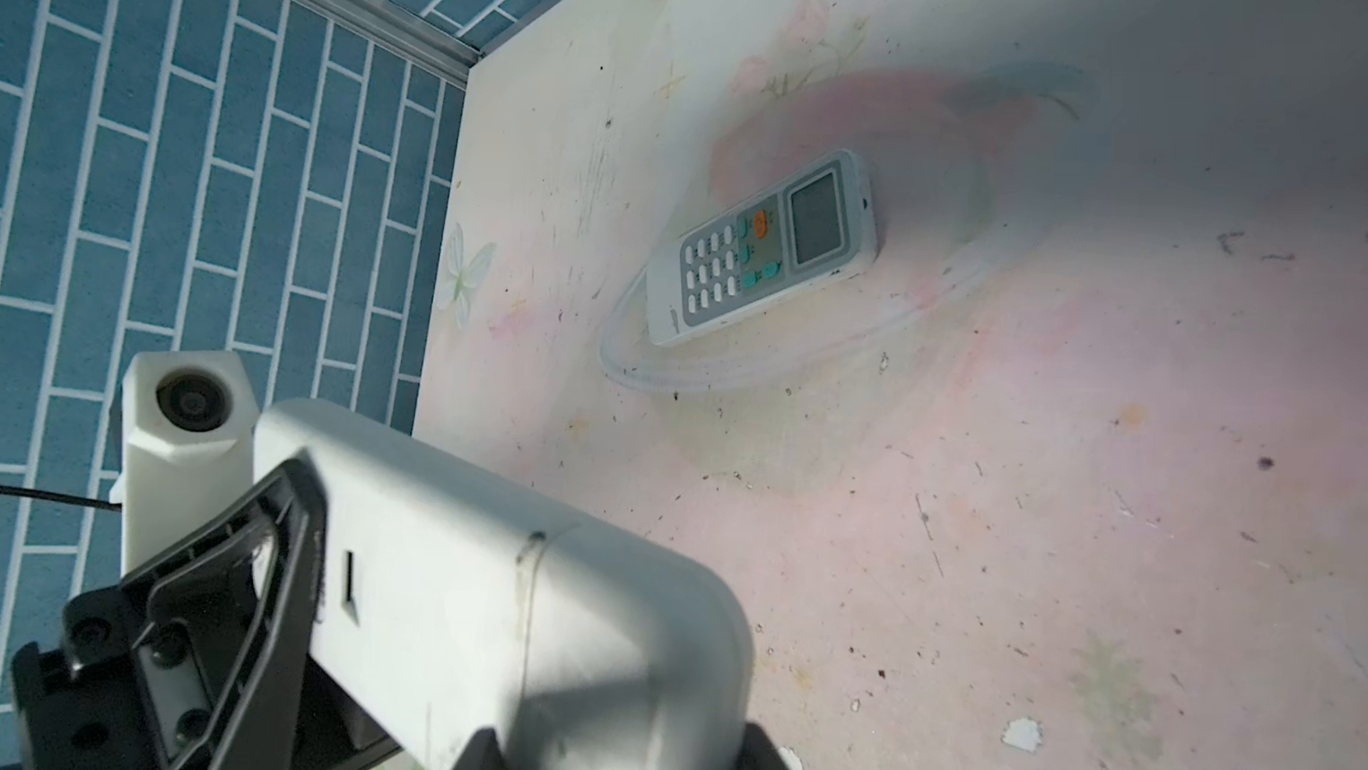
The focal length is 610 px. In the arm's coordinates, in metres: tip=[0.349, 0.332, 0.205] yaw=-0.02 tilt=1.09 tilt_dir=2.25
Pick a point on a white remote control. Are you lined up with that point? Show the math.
White remote control: at (795, 240)
Spot straight below the gripper: (603, 757)
Error right in the picture ≈ -0.059 m, ignoring height (the point only appears right of the landing spot because of the viewpoint)
Error up in the picture ≈ 0.174 m
Picture right, in the arm's axes = (cos(yaw), sin(yaw)) = (cos(-0.02), sin(-0.02)) = (1.000, -0.020)
Picture up, in the arm's axes = (-sin(yaw), cos(yaw)) = (0.020, 1.000)
Move = error right × picture right + error up × picture up = -0.059 × (1.000, -0.020) + 0.174 × (0.020, 1.000) = (-0.056, 0.175) m
New position = tip + move = (0.349, 0.332) + (-0.056, 0.175) = (0.293, 0.507) m
Length of the move = √((-0.056)² + 0.175²) = 0.184 m
Lined up (within 0.02 m)? 0.184 ≥ 0.02, so no
